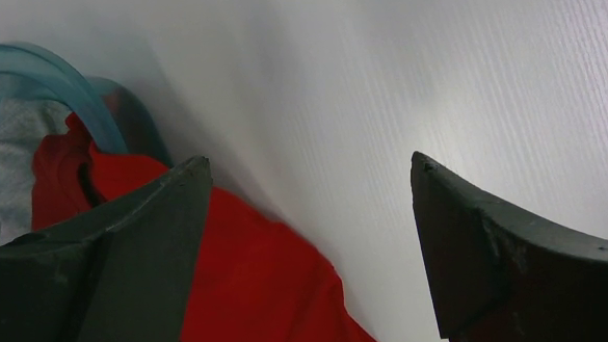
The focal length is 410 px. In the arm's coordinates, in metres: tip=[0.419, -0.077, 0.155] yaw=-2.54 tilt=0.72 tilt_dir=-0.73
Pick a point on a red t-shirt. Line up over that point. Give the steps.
Red t-shirt: pixel (266, 299)
Going straight down, the gripper lands at: (350, 108)
Offset right in the image: about -0.047 m
Offset up in the image: about -0.119 m
Image right, in the arm's axes = (cos(yaw), sin(yaw)) = (cos(-2.54), sin(-2.54)) = (-0.824, -0.566)
Image up, in the arm's axes = (-sin(yaw), cos(yaw)) = (0.566, -0.824)
Move = offset right * image right + offset up * image up = -0.047 * (-0.824, -0.566) + (-0.119) * (0.566, -0.824) = (-0.029, 0.125) m
New position = tip + move = (0.419, -0.077) + (-0.029, 0.125) = (0.390, 0.048) m
Distance to move = sqrt((-0.029)^2 + 0.125^2) = 0.128 m
Lined up already (within 0.02 m)? 0.128 >= 0.02, so no
